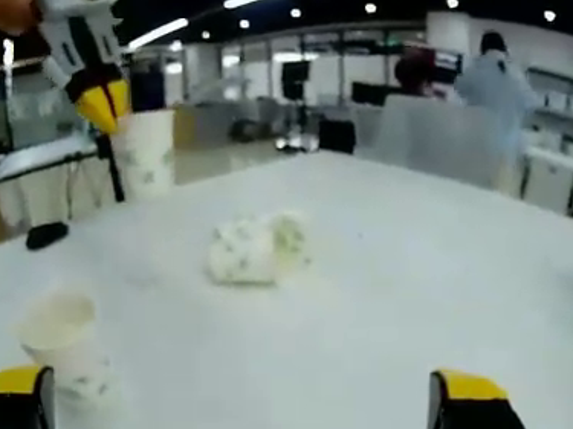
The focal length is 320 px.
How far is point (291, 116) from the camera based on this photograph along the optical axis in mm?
5411

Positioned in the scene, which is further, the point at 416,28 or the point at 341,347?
the point at 416,28

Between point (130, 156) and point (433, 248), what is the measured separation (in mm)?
492

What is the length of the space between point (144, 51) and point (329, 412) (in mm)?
6227

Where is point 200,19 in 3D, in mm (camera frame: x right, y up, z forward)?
(-1410, 3595, 4968)

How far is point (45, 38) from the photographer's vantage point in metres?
0.193

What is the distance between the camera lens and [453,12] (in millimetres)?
3804

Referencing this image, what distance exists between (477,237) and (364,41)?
543.0cm

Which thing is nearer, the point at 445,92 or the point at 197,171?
the point at 445,92

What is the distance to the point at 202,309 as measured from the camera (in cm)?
36.3

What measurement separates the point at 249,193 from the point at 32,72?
6.133 metres

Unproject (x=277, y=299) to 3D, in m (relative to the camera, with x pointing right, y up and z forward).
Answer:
(-0.010, -0.105, 0.388)

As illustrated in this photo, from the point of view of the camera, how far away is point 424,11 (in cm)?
417.3

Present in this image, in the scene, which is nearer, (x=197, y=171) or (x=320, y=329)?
(x=320, y=329)

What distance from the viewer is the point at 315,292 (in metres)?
0.406

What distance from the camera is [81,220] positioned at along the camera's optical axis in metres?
0.607

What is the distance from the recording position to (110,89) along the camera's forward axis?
9.75 inches
